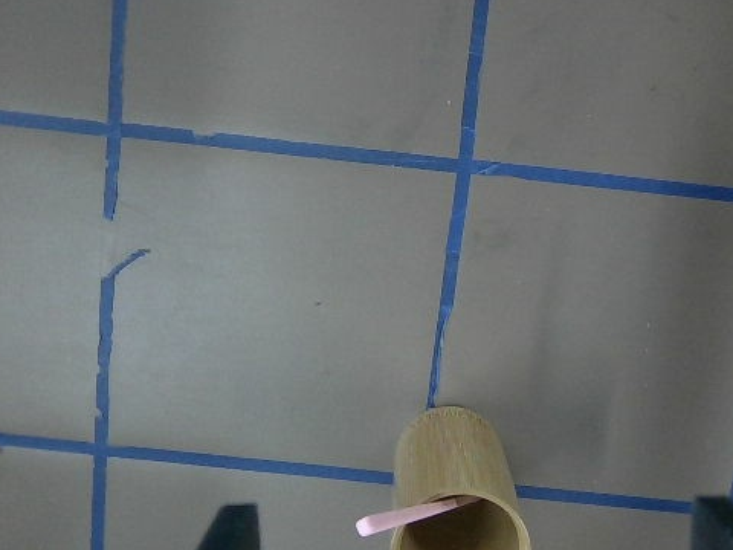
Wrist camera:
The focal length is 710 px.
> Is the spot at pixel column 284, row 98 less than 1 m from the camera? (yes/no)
Yes.
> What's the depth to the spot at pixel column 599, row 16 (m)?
0.465 m.
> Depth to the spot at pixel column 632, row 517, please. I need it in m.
0.535 m.
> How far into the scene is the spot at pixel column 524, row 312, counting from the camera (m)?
0.509 m.
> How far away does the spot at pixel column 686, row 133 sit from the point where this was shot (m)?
0.476 m.
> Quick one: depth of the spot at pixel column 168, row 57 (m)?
0.492 m.
